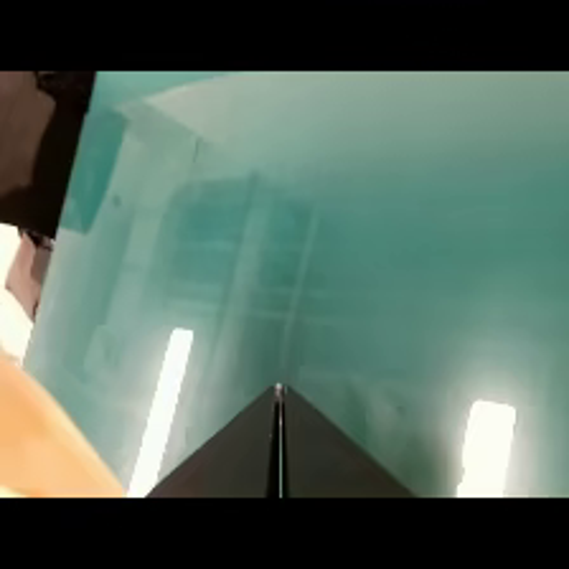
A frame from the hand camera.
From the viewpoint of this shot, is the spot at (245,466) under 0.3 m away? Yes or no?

yes

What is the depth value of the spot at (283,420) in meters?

0.145 m

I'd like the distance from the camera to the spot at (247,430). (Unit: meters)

0.133 m

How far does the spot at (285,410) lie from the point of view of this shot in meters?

0.147 m

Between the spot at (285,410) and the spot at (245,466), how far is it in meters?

0.034 m

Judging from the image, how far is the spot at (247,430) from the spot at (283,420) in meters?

0.015 m

